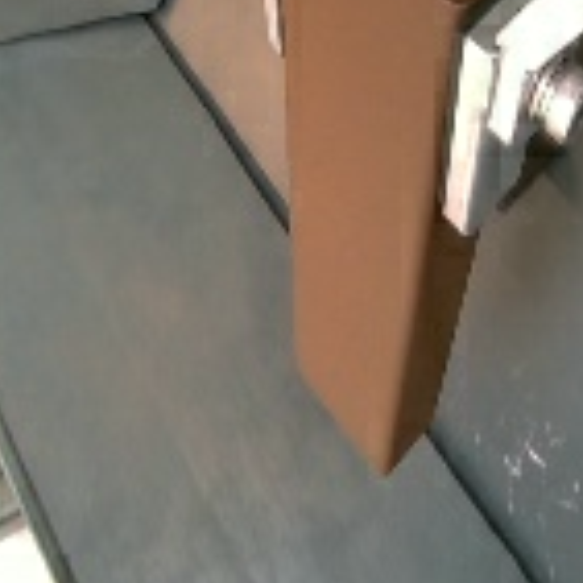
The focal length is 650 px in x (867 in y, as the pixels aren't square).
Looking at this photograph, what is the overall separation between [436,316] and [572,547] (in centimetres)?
23.2

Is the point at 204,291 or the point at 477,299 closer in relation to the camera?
the point at 477,299

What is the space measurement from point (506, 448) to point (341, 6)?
0.293m

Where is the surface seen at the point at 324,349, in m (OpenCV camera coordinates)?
(0.011, 0.014, 0.214)

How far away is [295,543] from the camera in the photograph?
385 millimetres

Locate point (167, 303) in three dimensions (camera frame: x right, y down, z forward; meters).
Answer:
(-0.081, 0.005, 0.440)

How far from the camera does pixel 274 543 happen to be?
387mm

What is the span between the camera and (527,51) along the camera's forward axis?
97 mm

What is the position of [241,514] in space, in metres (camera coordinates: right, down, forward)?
(-0.028, 0.098, 0.395)

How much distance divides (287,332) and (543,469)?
16.8cm

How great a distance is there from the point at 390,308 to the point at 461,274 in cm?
2.3

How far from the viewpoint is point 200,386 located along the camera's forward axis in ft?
1.379

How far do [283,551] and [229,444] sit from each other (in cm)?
5.9

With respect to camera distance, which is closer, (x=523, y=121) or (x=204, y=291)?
(x=523, y=121)

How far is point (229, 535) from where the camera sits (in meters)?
0.393

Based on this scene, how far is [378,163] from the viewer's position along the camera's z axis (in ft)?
0.463

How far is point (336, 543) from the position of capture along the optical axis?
15.03 inches

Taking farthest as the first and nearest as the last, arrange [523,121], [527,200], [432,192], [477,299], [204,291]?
[204,291] > [477,299] > [527,200] > [432,192] > [523,121]

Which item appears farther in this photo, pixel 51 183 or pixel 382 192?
pixel 51 183

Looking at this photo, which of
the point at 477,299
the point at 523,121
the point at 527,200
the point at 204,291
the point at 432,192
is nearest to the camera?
the point at 523,121

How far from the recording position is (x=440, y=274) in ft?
0.532

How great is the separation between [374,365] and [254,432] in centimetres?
22.6

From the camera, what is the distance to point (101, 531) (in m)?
0.404
